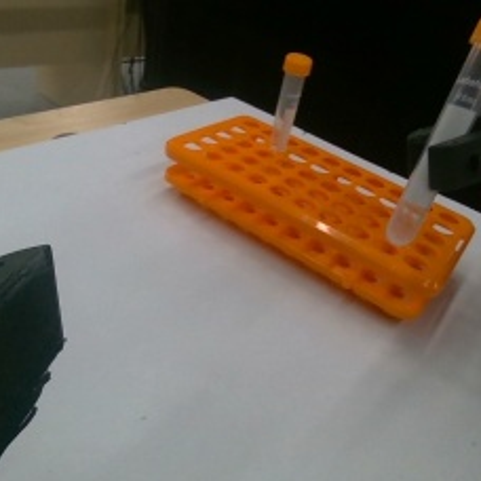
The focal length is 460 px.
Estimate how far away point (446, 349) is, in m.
0.32
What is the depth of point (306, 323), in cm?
31.5
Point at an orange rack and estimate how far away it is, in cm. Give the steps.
Pixel: (296, 195)
Endpoints: (186, 133), (447, 277)
Span in the image = √((447 − 186)² + (277 − 133)²) = 298 px
True span ≈ 24.1 cm
Distance = focal length × true span ÷ span in the image = 460 × 24.1 ÷ 298 = 37.2 cm
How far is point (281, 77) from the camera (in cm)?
131.1
